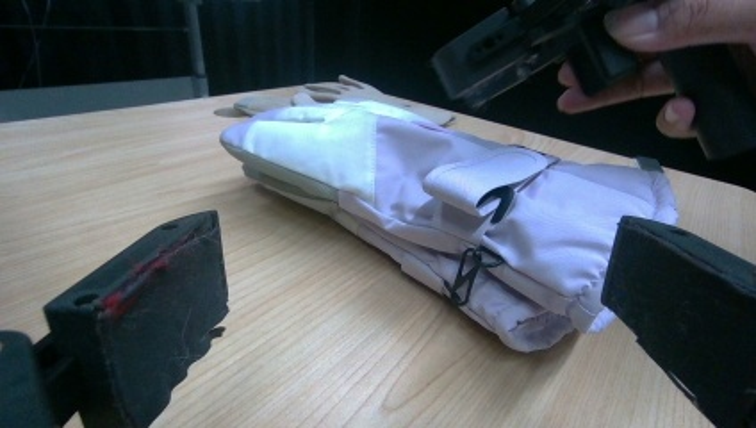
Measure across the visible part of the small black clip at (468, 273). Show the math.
True size ≈ 2.8 cm
Edges: (450, 295), (489, 250)
Apparent size = √((489 − 450)² + (295 − 250)²) = 60 px
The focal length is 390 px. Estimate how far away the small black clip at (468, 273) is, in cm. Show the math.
Depth = focal length × true size / apparent size = 390 × 2.8 / 60 = 18.2 cm
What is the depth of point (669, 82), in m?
0.20
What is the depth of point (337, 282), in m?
0.21
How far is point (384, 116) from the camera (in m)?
0.24
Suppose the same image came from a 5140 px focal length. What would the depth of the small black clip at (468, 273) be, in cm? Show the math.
Depth = focal length × true size / apparent size = 5140 × 2.8 / 60 = 239.9 cm
